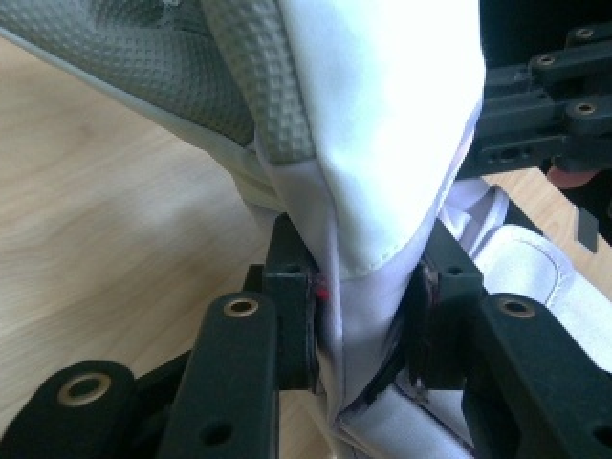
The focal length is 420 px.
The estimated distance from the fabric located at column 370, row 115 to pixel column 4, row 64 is 0.223 m.
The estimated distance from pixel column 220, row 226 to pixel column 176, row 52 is 0.140 m.
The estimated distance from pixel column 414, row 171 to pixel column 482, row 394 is 0.042 m.
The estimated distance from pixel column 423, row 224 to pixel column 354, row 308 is 0.022 m.
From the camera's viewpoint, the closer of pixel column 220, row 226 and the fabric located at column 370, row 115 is the fabric located at column 370, row 115.
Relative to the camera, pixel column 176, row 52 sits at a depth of 0.083 m.
